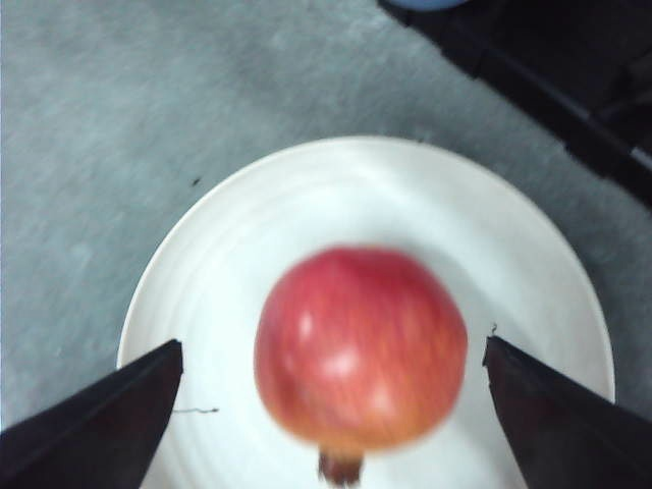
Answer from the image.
depth of pixel x=40, y=186
Round it. 26 cm
Find the distance between the white plate at x=204, y=276 and the camera. Round it. 22 cm
Could you figure out which of pixel x=204, y=248 and the pomegranate at x=358, y=345 is farther away? Pixel x=204, y=248
Measure the pomegranate at x=358, y=345 to the white plate at x=204, y=276, straight line. Round it. 10 cm
Pixel x=589, y=108 and pixel x=294, y=24: which one is nearer to the camera? Pixel x=589, y=108
